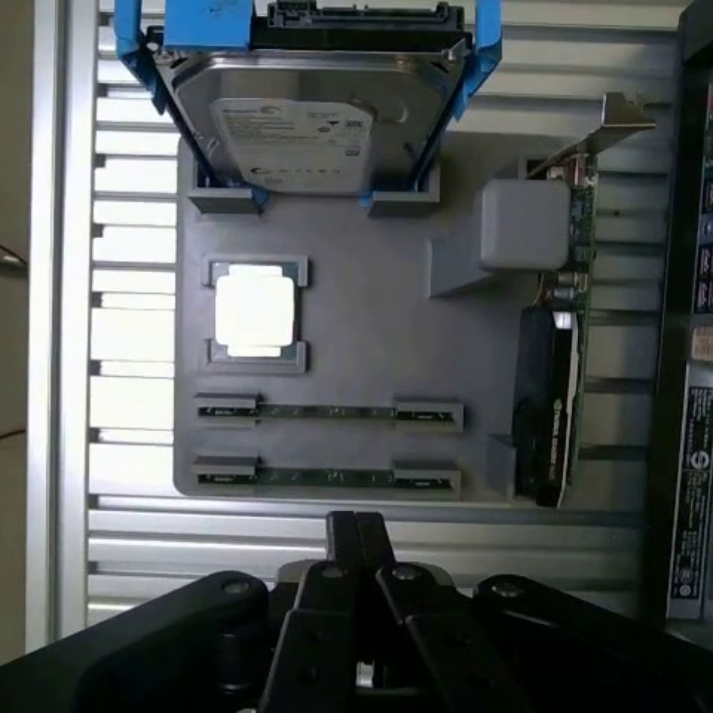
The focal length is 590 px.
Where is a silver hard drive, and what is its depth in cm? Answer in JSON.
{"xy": [299, 134], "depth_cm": 23.8}
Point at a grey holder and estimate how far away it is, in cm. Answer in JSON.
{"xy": [355, 320], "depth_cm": 33.0}
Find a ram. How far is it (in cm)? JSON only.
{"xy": [324, 474], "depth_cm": 33.4}
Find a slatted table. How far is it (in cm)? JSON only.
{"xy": [131, 550], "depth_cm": 34.3}
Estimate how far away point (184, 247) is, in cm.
33.1
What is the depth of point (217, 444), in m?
0.334
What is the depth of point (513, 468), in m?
0.295
